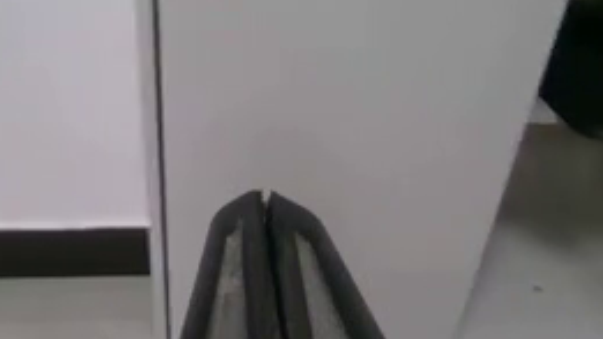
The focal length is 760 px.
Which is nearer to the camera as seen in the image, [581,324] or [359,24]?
[359,24]

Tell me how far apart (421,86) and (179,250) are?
6.18 inches

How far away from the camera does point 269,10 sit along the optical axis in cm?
34.9

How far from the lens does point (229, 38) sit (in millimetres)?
352

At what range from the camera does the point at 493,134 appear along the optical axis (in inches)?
16.14

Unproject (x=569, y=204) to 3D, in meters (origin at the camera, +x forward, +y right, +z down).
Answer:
(0.644, 0.215, 0.030)

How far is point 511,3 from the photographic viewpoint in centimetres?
36.8

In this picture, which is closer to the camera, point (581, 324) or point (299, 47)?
point (299, 47)

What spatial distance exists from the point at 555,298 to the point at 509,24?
0.891 feet

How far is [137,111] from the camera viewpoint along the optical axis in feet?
1.950

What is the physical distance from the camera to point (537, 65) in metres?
0.390

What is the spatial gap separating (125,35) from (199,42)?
23.0 centimetres

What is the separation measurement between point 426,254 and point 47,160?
0.327m

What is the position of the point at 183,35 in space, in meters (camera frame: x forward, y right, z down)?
(0.346, -0.055, -0.061)

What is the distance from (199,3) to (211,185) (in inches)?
3.97

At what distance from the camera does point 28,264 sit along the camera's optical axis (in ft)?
2.129

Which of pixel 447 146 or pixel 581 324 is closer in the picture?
pixel 447 146

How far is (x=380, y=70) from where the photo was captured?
1.235 feet

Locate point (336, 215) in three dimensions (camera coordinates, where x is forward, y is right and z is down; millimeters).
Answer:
(425, 17, 26)

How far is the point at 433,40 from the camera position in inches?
14.67

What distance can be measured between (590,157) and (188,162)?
422 millimetres
